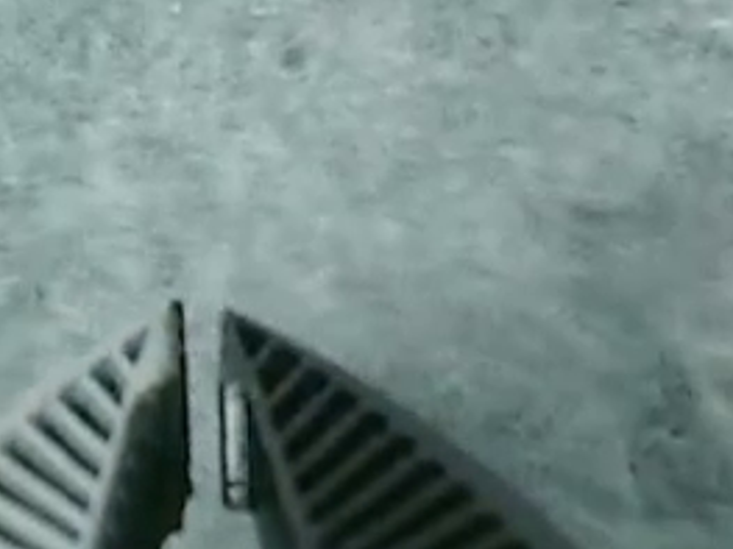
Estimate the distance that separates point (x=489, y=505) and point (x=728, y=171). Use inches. 4.7 inches
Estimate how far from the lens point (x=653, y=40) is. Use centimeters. 21.3 centimeters
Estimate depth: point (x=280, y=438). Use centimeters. 11.2 centimeters
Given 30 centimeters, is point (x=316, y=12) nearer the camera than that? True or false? true
